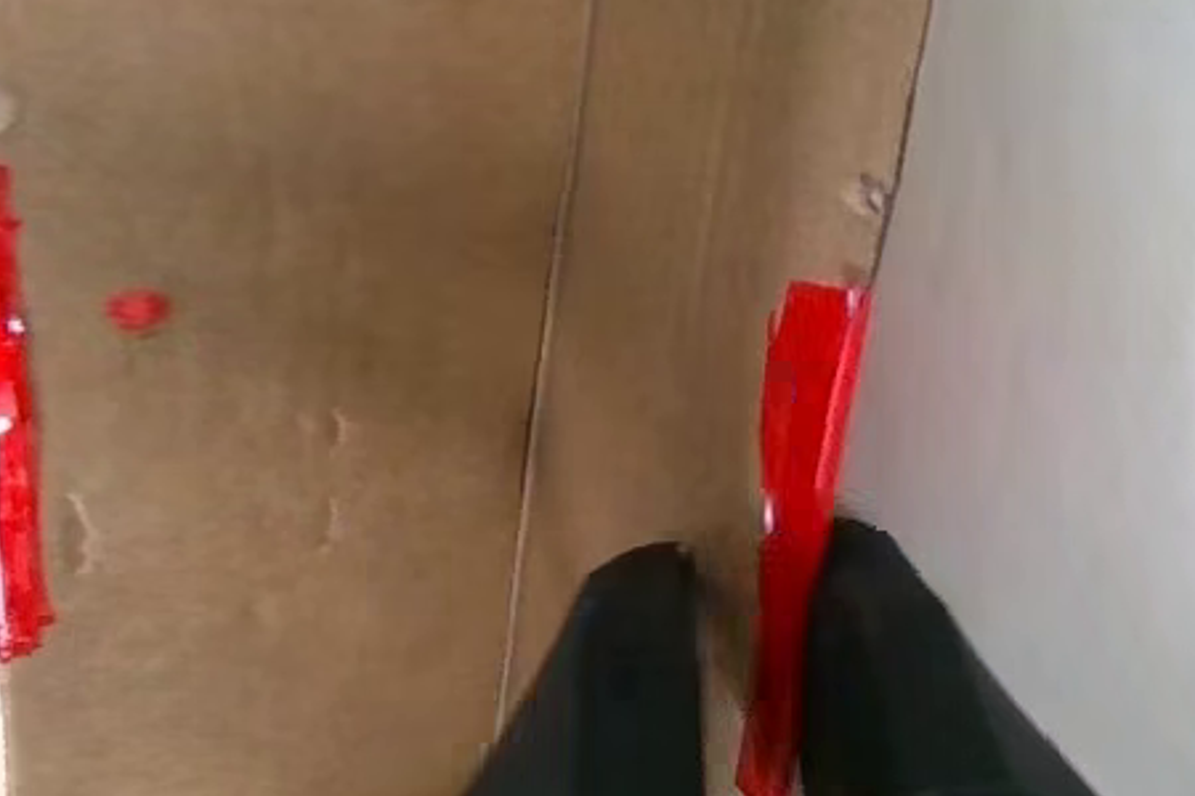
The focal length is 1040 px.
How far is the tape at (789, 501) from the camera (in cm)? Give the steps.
Physical size ≈ 4.5 cm
Endpoints: (743, 791), (825, 283)
Size in the image = sqrt((825 - 743)^2 + (791 - 283)^2) = 515 px
Depth = focal length * physical size / size in the image = 1040 * 4.5 / 515 = 9.1 cm
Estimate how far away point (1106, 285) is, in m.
0.088
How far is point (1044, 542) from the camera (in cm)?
9.4
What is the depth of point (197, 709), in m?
0.112
